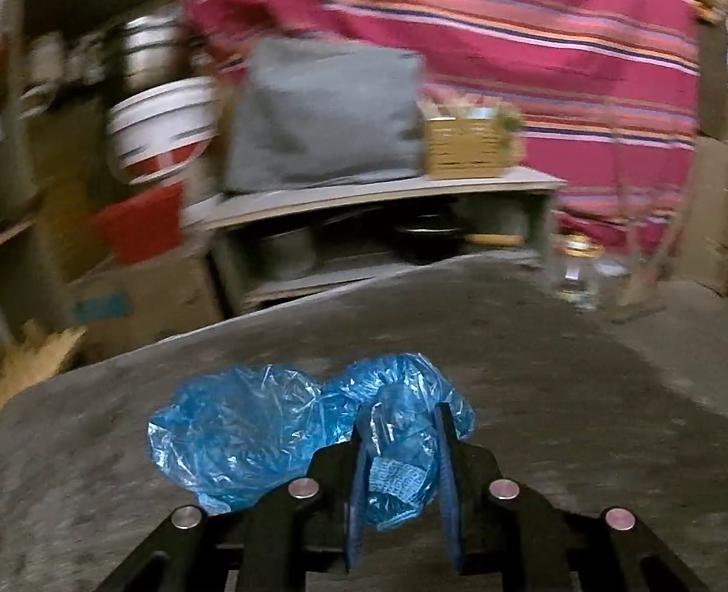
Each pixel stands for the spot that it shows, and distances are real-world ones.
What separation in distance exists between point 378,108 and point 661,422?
76.2 cm

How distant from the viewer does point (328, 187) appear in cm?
85.1

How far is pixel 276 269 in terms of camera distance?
2.994 feet

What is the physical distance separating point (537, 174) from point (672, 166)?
0.961m

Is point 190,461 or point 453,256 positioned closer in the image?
point 190,461

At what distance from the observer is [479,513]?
0.065 m

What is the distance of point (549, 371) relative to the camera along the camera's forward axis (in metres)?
0.294

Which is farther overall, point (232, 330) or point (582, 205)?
point (582, 205)

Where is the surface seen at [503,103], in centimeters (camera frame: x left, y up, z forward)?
(-40.6, 59.4, 100.0)

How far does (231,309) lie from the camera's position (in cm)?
84.1

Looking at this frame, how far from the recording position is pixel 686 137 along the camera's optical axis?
1080 millimetres

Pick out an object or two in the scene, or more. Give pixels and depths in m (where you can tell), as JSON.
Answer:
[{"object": "crumpled blue plastic bag", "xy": [254, 425]}, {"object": "white bucket", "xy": [161, 127], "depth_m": 0.786}, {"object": "low shelf", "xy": [378, 226], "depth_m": 0.941}, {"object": "striped pink cloth", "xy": [464, 22], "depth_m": 0.911}, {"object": "woven box", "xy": [467, 143], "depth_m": 0.753}, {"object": "grey felt table", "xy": [557, 375], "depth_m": 0.289}]

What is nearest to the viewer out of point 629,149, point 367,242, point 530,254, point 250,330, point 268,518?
point 268,518

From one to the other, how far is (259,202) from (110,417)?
0.609 meters

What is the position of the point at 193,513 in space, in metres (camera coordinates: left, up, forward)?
(0.036, -0.043, 0.064)

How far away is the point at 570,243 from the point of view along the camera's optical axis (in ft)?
3.476

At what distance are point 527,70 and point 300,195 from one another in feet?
2.761

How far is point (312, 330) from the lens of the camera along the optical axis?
40.6 cm
